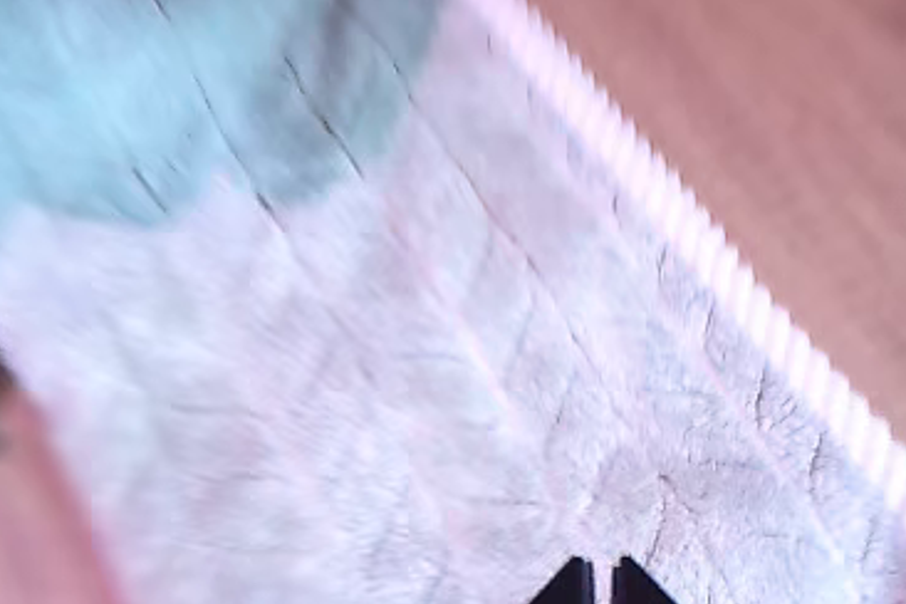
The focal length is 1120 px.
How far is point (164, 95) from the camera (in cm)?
27.0
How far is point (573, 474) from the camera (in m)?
0.228
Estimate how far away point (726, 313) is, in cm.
24.8
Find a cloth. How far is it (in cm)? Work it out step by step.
Pixel: (372, 325)
Edge pixels: (106, 555), (718, 236)
Size in pixels = √((718 - 106)² + (555 - 236)²) = 690 px
Real size ≈ 14.7 cm
Distance from the camera = focal length · real size / size in pixels = 1120 · 14.7 / 690 = 23.9 cm
